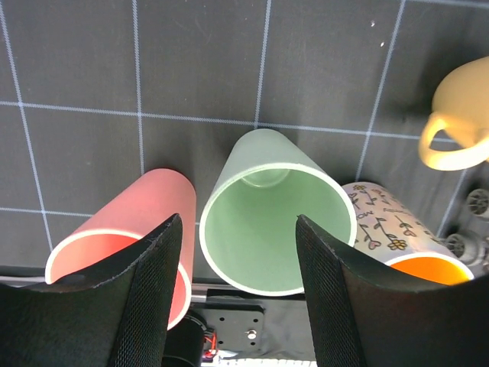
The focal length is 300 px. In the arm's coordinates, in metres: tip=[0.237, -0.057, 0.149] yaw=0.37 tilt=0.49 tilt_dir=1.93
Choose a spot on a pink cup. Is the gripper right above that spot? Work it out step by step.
Pink cup: at (162, 193)
Going straight down, the gripper lands at: (238, 148)
Error right in the picture ≈ -0.059 m
Error up in the picture ≈ -0.020 m
Picture right, in the arm's axes = (cos(yaw), sin(yaw)) = (cos(0.37), sin(0.37)) = (0.932, 0.362)
Picture up, in the arm's axes = (-sin(yaw), cos(yaw)) = (-0.362, 0.932)
Move = error right × picture right + error up × picture up = -0.059 × (0.932, 0.362) + (-0.020) × (-0.362, 0.932) = (-0.048, -0.040) m
New position = tip + move = (0.237, -0.057) + (-0.048, -0.040) = (0.189, -0.097) m
Length of the move = √((-0.048)² + (-0.040)²) = 0.062 m
Lined up (within 0.02 m)? 0.062 ≥ 0.02, so no
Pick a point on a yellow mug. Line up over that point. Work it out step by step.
Yellow mug: at (461, 99)
Going straight down, the gripper lands at: (238, 148)
Error right in the picture ≈ 0.162 m
Error up in the picture ≈ 0.050 m
Picture right, in the arm's axes = (cos(yaw), sin(yaw)) = (cos(0.37), sin(0.37)) = (0.932, 0.362)
Picture up, in the arm's axes = (-sin(yaw), cos(yaw)) = (-0.362, 0.932)
Move = error right × picture right + error up × picture up = 0.162 × (0.932, 0.362) + 0.050 × (-0.362, 0.932) = (0.133, 0.105) m
New position = tip + move = (0.237, -0.057) + (0.133, 0.105) = (0.370, 0.048) m
Length of the move = √(0.133² + 0.105²) = 0.169 m
Lined up already (within 0.02 m)? 0.169 ≥ 0.02, so no
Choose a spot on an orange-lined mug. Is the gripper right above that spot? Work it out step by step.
Orange-lined mug: at (393, 236)
Going straight down, the gripper lands at: (238, 148)
Error right in the picture ≈ 0.104 m
Error up in the picture ≈ -0.036 m
Picture right, in the arm's axes = (cos(yaw), sin(yaw)) = (cos(0.37), sin(0.37)) = (0.932, 0.362)
Picture up, in the arm's axes = (-sin(yaw), cos(yaw)) = (-0.362, 0.932)
Move = error right × picture right + error up × picture up = 0.104 × (0.932, 0.362) + (-0.036) × (-0.362, 0.932) = (0.110, 0.004) m
New position = tip + move = (0.237, -0.057) + (0.110, 0.004) = (0.347, -0.053) m
Length of the move = √(0.110² + 0.004²) = 0.110 m
Lined up (within 0.02 m)? 0.110 ≥ 0.02, so no
